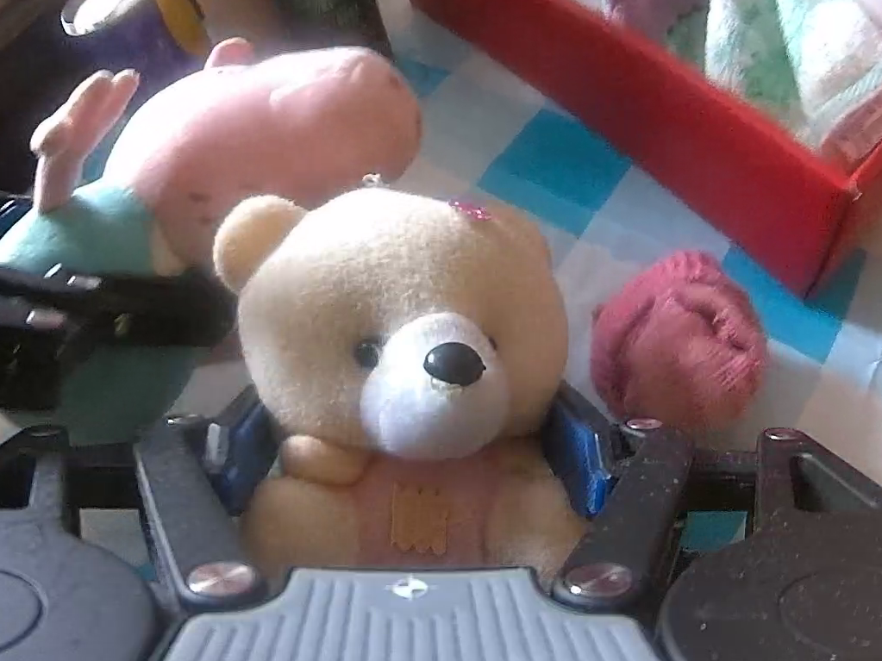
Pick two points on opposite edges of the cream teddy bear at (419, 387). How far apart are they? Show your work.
Real span ≈ 5.6 cm
Opposite edges: (263, 402), (561, 375)
Span in the image = √((561 − 263)² + (402 − 375)²) = 299 px
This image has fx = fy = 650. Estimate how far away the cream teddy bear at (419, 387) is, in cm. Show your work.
Depth = focal length × real span ÷ span in the image = 650 × 5.6 ÷ 299 = 12.2 cm
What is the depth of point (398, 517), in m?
0.10
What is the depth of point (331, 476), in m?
0.11
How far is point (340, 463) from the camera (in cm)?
10.8
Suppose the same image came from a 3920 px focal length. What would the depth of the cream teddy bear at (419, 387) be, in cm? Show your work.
Depth = focal length × real span ÷ span in the image = 3920 × 5.6 ÷ 299 = 73.4 cm
